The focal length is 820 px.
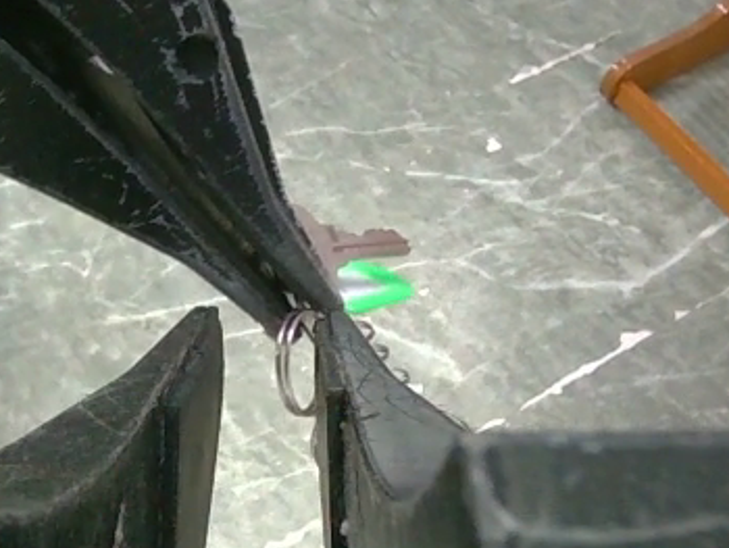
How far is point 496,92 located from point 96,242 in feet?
1.10

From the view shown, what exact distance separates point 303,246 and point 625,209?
0.47 meters

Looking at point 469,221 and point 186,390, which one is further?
point 469,221

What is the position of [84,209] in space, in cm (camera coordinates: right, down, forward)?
(-4.9, -1.1, 14.0)

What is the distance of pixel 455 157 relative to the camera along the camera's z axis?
625mm

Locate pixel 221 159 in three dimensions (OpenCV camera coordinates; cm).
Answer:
(-2.5, -2.0, 14.4)

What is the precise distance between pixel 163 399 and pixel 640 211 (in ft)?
1.76

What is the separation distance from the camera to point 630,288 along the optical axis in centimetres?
56.1

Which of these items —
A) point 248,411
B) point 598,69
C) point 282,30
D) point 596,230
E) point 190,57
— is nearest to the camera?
point 190,57

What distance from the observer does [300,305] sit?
7.09 inches

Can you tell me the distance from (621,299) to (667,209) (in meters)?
0.08

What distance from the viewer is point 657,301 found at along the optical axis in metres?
0.56

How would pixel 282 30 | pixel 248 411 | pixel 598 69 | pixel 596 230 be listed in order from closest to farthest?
pixel 248 411, pixel 596 230, pixel 598 69, pixel 282 30

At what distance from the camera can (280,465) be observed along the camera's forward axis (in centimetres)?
51.7

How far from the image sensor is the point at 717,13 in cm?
61.2

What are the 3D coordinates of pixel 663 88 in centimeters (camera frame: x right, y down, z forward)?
(23.0, -14.3, 64.1)

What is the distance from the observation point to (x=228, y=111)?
138mm

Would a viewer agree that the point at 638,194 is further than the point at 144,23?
Yes

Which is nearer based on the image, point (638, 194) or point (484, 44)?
point (638, 194)

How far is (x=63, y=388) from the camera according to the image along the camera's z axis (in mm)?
553

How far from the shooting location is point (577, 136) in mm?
627

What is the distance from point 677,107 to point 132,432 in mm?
622

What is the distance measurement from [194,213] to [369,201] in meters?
0.46
